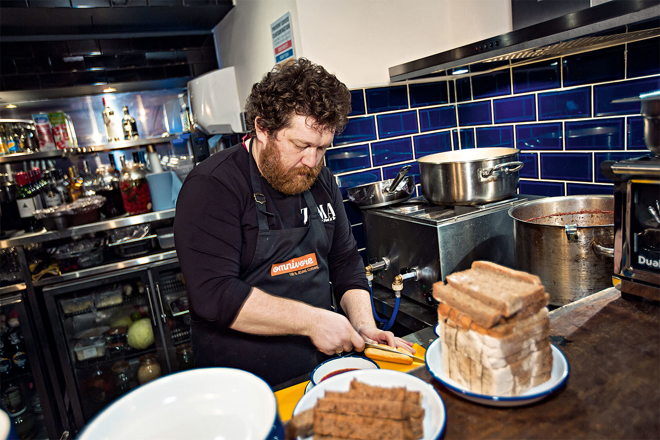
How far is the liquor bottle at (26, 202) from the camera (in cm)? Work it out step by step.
Opposite edges: (24, 172), (30, 231)
Real span: about 37.5 cm
Span in the image = sqrt((30 - 24)^2 + (231 - 172)^2) = 59 px
Focal length: about 440 px
Depth = focal length * real span / span in the image = 440 * 37.5 / 59 = 279.7 cm
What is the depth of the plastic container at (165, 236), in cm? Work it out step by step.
Opposite edges: (164, 227), (167, 248)
Real span: about 14.0 cm
Span in the image = sqrt((167 - 164)^2 + (248 - 227)^2) = 21 px
Depth = focal length * real span / span in the image = 440 * 14.0 / 21 = 293.3 cm
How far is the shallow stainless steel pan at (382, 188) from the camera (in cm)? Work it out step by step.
Opposite edges: (350, 200), (412, 175)
Real span: about 32.9 cm
Span in the image = sqrt((412 - 350)^2 + (200 - 175)^2) = 67 px
Depth = focal length * real span / span in the image = 440 * 32.9 / 67 = 216.1 cm
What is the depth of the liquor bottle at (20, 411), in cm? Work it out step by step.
Opposite edges: (8, 386), (31, 438)
Real span: about 35.6 cm
Span in the image = sqrt((31 - 8)^2 + (438 - 386)^2) = 57 px
Depth = focal length * real span / span in the image = 440 * 35.6 / 57 = 274.8 cm
